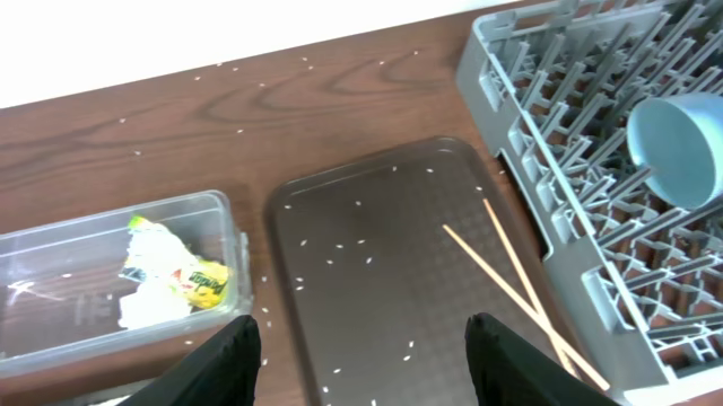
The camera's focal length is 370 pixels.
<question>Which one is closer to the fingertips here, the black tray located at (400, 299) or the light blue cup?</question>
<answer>black tray</answer>
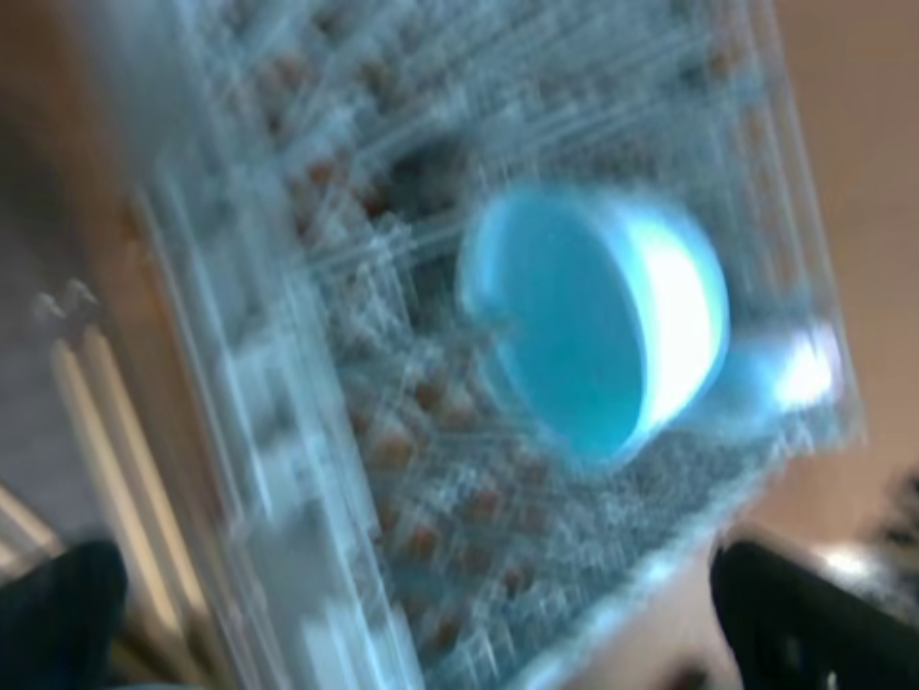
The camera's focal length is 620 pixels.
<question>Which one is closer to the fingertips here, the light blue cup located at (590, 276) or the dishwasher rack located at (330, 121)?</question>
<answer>light blue cup</answer>
